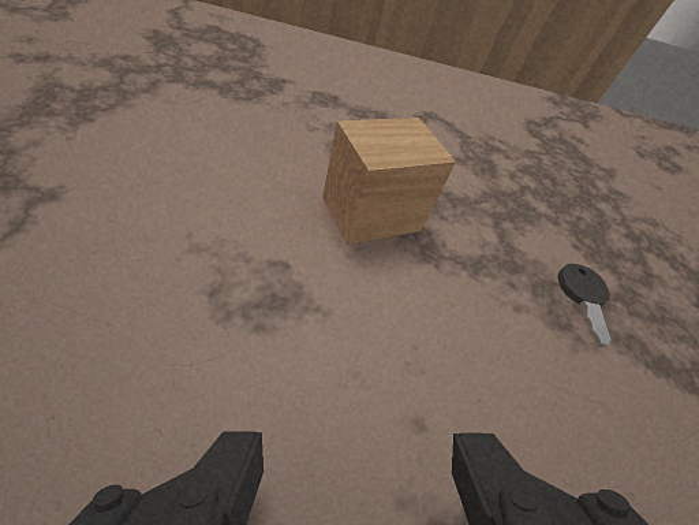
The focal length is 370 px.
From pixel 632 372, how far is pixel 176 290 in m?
0.179

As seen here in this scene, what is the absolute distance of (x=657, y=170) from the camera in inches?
10.50

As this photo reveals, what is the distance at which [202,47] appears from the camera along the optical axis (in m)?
0.243

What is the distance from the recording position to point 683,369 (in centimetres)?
15.6

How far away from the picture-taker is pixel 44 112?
0.571ft

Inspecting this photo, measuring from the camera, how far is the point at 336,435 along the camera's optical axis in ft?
0.370

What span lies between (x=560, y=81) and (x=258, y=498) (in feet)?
2.259

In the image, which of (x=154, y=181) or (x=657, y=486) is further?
(x=154, y=181)

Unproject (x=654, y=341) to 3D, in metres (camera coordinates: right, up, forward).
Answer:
(0.134, -0.034, 0.163)

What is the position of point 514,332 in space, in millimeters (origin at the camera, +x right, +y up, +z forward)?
(66, -28, 150)

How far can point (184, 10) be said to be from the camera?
272 mm

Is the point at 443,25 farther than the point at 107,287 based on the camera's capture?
Yes

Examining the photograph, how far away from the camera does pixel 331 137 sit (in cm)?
20.9

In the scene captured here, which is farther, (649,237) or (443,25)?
(443,25)

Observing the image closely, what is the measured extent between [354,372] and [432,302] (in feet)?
0.150

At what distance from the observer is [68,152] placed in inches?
6.37

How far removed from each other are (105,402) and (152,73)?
0.615ft

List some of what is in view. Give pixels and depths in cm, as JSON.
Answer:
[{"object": "key", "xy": [589, 297], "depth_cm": 16.6}, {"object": "block", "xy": [384, 177], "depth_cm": 13.7}]
